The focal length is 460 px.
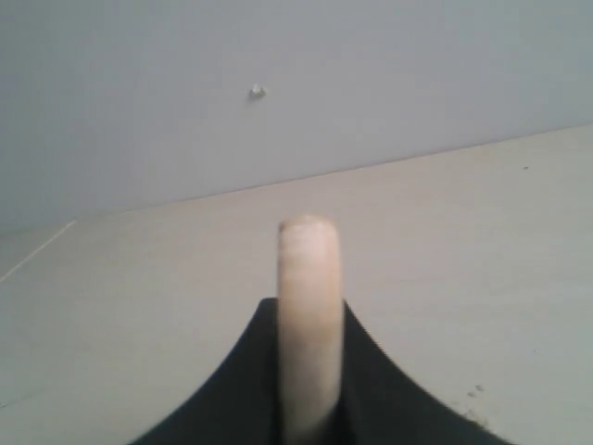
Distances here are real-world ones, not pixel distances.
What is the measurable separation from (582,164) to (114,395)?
0.43 m

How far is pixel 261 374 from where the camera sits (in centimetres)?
8.1

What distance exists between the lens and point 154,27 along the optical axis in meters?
0.56

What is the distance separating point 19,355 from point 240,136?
1.182 feet

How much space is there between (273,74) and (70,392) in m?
0.38

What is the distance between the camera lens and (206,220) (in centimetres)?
61.4

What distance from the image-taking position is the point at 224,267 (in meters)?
0.49

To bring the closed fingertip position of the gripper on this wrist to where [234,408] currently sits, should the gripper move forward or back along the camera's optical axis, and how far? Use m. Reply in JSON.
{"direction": "back", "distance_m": 0.049}

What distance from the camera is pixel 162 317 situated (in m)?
0.45

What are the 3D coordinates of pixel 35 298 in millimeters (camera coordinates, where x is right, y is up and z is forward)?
(-354, -127, 629)

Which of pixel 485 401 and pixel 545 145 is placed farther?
pixel 545 145

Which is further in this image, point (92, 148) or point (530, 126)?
point (92, 148)

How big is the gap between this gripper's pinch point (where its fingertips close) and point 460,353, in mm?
194

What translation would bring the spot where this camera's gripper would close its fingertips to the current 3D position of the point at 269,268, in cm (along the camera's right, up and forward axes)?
(-2.7, -2.8, 32.7)

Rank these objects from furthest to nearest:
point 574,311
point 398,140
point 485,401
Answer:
point 398,140
point 574,311
point 485,401

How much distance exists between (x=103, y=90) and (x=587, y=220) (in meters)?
0.61

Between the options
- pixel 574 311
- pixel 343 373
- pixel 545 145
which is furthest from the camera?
pixel 545 145

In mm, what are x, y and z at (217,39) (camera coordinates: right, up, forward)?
(-91, 193, 535)

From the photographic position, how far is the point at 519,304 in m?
0.29

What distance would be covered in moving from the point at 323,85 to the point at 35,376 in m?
0.42

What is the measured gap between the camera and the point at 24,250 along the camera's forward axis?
0.84 metres

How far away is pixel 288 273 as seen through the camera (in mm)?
82

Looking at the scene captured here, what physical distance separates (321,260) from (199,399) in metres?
0.03

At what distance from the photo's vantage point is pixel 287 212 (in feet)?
1.75

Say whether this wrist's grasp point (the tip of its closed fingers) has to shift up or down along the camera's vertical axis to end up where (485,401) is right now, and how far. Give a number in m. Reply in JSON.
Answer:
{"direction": "down", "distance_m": 0.071}

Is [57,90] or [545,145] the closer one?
[545,145]

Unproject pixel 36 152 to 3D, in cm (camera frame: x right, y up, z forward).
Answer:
(-46.0, 9.4, 82.1)
